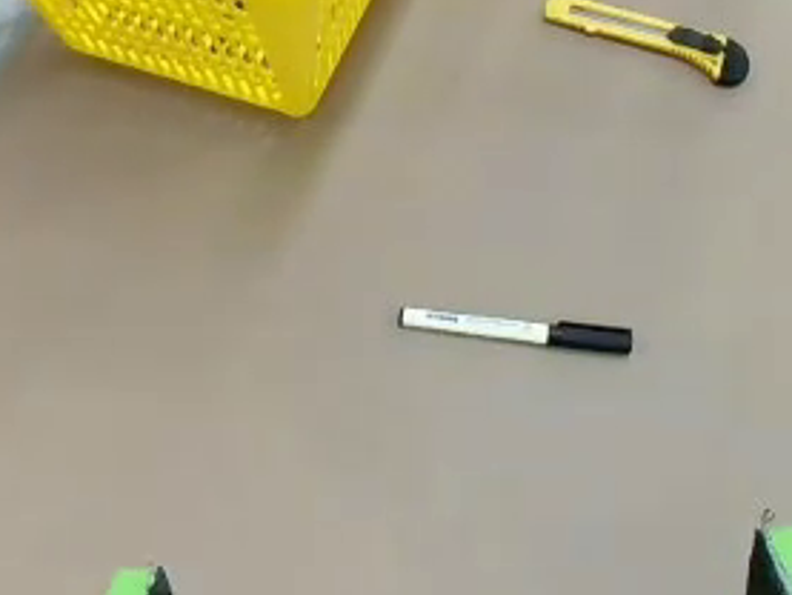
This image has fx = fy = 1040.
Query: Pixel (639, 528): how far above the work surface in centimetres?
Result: Its height is 0.0 centimeters.
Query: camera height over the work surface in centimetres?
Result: The camera is at 56.7 centimeters.
